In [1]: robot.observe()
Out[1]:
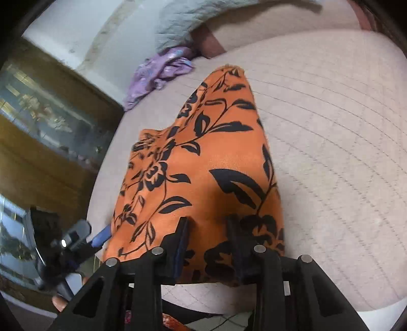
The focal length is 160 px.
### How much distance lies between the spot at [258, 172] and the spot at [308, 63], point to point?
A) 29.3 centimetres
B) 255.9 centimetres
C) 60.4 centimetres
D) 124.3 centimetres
A)

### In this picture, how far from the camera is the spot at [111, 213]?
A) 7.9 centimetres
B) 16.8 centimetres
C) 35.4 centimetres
C)

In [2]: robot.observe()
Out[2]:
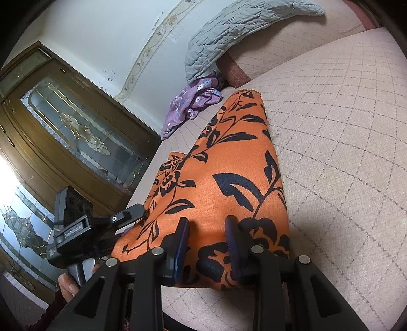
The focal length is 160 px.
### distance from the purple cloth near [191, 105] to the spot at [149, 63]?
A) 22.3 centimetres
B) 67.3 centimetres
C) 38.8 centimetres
B)

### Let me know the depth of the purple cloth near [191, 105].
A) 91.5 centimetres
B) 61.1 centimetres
B)

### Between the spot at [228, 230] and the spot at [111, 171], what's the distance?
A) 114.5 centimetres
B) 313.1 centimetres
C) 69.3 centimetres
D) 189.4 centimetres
A)

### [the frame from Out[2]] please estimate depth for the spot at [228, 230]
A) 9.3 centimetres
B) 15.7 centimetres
A)

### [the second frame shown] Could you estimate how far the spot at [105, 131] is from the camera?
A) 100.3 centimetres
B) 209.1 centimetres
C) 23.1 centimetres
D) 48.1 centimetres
A)

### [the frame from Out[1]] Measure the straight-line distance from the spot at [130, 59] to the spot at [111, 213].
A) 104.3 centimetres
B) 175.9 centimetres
A)

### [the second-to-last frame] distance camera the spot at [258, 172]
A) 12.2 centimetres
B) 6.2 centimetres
A)

